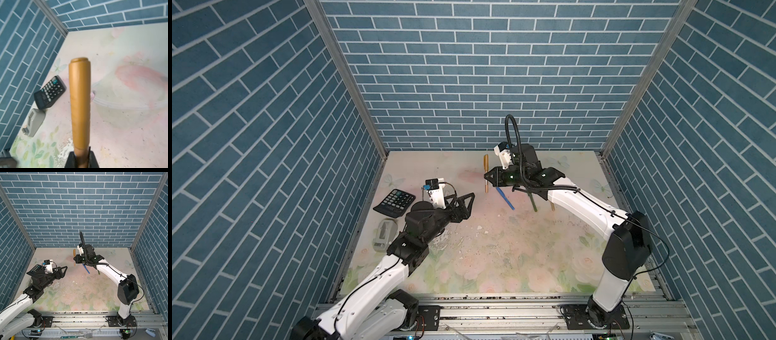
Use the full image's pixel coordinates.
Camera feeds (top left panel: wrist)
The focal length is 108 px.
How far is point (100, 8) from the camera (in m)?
0.416
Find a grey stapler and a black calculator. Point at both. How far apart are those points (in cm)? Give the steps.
Grey stapler: at (34, 121), depth ≈ 47.7 cm
Black calculator: at (50, 92), depth ≈ 50.7 cm
Gap in the image plane ≈ 13.5 cm
Depth gap = 50.7 − 47.7 = 3.0 cm
Total distance = √(gap in the image plane² + depth gap²) = √(13.5² + 3.0²) = 13.8 cm
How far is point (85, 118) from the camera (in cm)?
6.2
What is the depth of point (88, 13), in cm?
46.6
